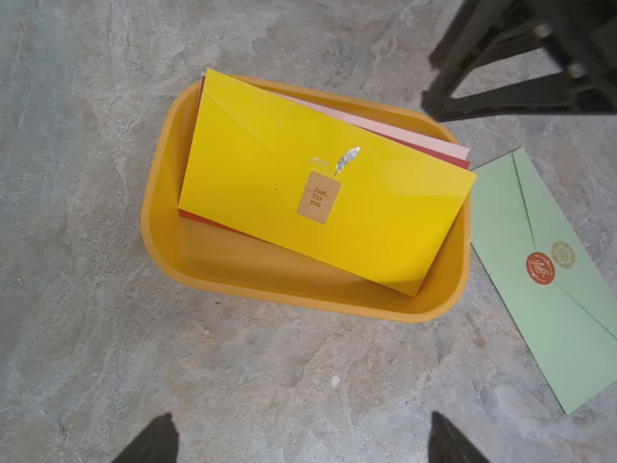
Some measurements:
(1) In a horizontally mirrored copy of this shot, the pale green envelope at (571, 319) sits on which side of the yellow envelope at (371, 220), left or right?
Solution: left
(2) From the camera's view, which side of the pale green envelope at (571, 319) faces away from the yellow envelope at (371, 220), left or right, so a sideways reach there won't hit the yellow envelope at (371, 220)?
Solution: right
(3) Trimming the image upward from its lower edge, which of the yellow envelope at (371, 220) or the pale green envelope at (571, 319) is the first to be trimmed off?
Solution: the pale green envelope
